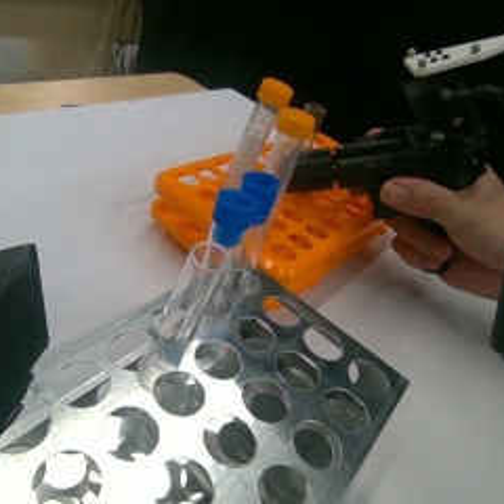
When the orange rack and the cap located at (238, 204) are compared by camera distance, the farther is the orange rack.
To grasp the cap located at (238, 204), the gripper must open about 1.4 cm.
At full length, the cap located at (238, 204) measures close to 2.2 cm.
